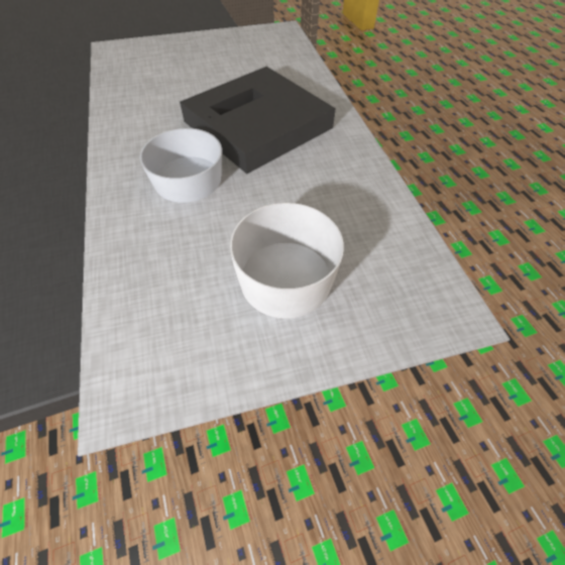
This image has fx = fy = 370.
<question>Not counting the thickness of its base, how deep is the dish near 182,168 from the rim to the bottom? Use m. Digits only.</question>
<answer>0.033</answer>
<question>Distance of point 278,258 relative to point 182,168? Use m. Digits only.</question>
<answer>0.172</answer>
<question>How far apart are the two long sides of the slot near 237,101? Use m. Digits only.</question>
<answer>0.024</answer>
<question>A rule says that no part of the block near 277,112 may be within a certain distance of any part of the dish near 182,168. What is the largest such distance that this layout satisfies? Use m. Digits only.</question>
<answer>0.014</answer>
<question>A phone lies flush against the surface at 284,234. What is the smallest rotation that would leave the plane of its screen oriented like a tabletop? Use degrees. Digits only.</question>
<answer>84</answer>
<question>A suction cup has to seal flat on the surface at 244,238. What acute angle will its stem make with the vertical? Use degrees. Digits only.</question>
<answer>85</answer>
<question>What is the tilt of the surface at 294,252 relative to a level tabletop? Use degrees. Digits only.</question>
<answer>0</answer>
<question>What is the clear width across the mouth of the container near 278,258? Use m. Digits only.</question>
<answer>0.090</answer>
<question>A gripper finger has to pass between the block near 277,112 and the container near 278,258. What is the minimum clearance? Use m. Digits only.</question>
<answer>0.107</answer>
